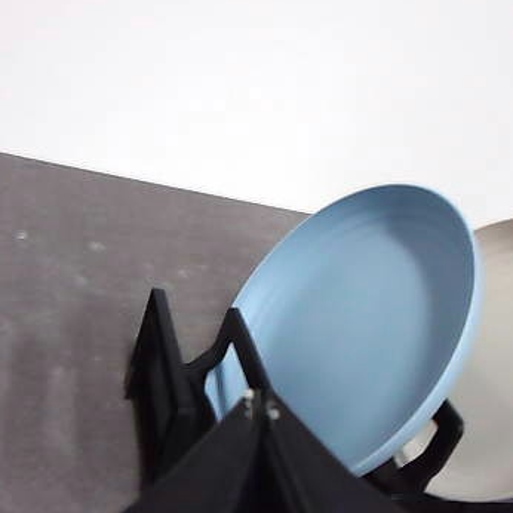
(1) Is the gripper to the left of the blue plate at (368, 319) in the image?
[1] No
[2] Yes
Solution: [2] Yes
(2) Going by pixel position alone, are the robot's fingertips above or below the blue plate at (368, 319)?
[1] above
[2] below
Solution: [2] below
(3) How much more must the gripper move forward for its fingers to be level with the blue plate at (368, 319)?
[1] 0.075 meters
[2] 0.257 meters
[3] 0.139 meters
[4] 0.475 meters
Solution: [2] 0.257 meters
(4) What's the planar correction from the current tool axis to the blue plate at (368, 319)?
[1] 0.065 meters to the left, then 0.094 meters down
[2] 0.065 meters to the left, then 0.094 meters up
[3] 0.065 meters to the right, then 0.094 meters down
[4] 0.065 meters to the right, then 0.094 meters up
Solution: [3] 0.065 meters to the right, then 0.094 meters down
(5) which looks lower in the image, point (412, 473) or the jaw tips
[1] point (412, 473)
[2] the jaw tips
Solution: [1] point (412, 473)
